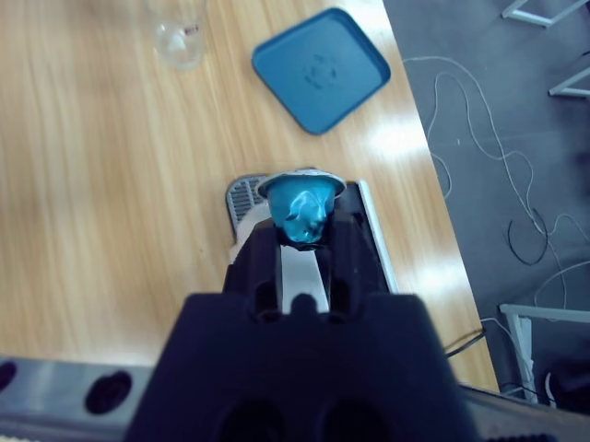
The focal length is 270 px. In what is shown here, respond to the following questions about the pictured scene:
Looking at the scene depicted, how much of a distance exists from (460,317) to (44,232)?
0.627 m

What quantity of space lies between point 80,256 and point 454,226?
5.584 feet

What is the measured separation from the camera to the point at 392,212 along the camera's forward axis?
1.570 feet

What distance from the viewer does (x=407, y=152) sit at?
0.512m

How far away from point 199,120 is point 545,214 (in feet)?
7.905

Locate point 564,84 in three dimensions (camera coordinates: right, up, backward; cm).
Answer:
(215.3, 122.6, -215.6)

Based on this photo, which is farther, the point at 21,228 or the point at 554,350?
the point at 554,350

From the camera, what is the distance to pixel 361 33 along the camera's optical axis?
0.503 m

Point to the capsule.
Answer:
[300,204]

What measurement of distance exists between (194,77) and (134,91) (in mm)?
82

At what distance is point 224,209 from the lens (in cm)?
37.6

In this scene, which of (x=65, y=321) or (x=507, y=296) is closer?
(x=65, y=321)

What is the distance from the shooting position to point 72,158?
32.0 cm

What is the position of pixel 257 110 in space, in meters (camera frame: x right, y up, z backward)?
(-0.068, 0.187, -0.417)

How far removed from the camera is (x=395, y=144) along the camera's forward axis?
19.85 inches

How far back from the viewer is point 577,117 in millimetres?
2307

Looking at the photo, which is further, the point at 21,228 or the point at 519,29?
the point at 519,29

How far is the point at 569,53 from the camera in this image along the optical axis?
2447 millimetres
